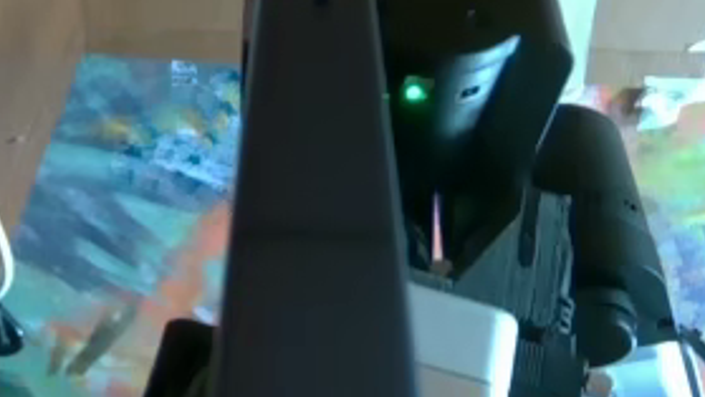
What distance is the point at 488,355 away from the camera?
149mm

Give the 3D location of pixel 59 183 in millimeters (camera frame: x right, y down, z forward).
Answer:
(-415, -21, 1126)

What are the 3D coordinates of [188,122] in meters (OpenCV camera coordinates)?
(-0.216, -0.099, 1.055)

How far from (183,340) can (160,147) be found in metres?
0.91

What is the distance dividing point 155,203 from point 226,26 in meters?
0.33

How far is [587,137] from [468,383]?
163 mm

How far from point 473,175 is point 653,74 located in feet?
2.77

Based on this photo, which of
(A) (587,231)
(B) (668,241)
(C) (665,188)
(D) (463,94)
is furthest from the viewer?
(B) (668,241)

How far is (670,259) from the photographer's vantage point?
4.144 feet

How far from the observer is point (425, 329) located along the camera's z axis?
0.15m

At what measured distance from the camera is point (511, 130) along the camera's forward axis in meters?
0.23

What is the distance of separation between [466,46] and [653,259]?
0.11 m

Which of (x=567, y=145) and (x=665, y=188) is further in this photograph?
(x=665, y=188)

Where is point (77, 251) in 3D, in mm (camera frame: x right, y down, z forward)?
(-419, 81, 1220)

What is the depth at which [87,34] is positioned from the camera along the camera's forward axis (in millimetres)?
931

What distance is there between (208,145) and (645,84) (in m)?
0.55

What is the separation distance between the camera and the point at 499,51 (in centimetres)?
20.6

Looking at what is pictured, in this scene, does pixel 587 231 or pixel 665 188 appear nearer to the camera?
pixel 587 231

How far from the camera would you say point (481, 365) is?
14.8 centimetres

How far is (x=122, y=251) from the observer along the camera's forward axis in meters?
1.22

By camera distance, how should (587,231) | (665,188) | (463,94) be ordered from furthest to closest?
(665,188)
(587,231)
(463,94)

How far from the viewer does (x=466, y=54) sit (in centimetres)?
19.9
